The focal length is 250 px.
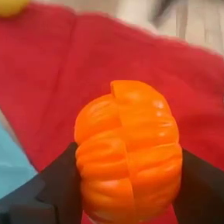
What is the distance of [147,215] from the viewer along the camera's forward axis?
0.086 metres

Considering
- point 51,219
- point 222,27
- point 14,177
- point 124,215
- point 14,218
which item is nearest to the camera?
point 14,218

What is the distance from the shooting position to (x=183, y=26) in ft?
1.292

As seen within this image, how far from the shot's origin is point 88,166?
8.6 centimetres

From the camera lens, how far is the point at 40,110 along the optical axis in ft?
0.889

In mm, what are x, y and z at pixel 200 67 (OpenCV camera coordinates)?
(122, -61, 355)

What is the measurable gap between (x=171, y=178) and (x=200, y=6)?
41.7 cm

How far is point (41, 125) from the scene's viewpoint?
26.4cm

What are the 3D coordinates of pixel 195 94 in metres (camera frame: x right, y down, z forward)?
(0.107, -0.023, 0.329)

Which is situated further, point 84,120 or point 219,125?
point 219,125

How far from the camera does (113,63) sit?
32.2cm

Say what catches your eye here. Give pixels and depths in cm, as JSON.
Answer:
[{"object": "orange", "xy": [127, 155], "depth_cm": 8.3}]

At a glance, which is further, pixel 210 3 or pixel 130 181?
pixel 210 3

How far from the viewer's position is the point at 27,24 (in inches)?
12.58

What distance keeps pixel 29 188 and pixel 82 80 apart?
0.240 m

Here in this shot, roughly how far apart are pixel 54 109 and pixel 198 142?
0.554ft

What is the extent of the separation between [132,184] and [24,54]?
262mm

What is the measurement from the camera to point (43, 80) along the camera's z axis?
0.945 feet
